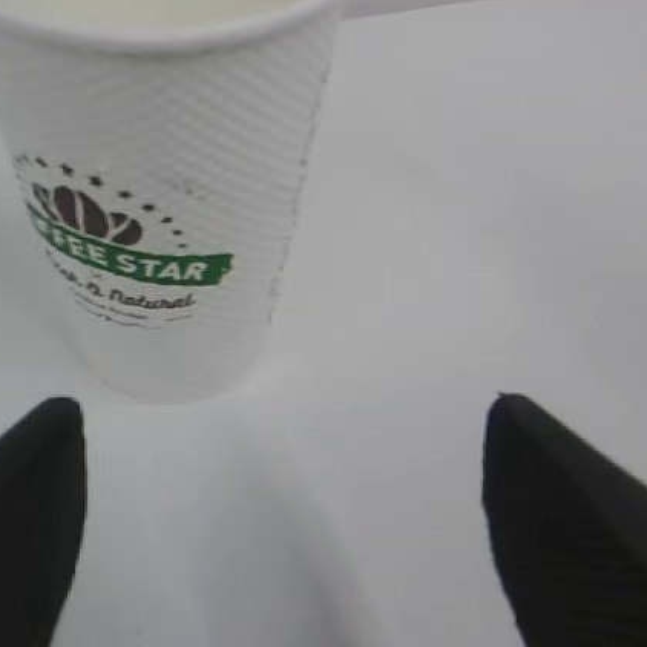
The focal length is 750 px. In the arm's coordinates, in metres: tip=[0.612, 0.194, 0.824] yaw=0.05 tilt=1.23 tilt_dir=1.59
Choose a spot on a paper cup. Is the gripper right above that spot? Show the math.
Paper cup: pixel (147, 155)
Spot straight below the gripper: (256, 634)
Offset right in the picture ~ -0.027 m
Offset up in the picture ~ 0.045 m
Picture right, in the arm's axes = (cos(yaw), sin(yaw)) = (cos(0.05), sin(0.05)) = (0.999, 0.050)
Picture up, in the arm's axes = (-sin(yaw), cos(yaw)) = (-0.050, 0.999)
Move = offset right * picture right + offset up * picture up = -0.027 * (0.999, 0.050) + 0.045 * (-0.050, 0.999) = (-0.029, 0.044) m
New position = tip + move = (0.612, 0.194) + (-0.029, 0.044) = (0.583, 0.238) m
Length of the move = sqrt((-0.029)**2 + 0.044**2) = 0.053 m
Lined up (within 0.02 m)? 0.053 >= 0.02, so no
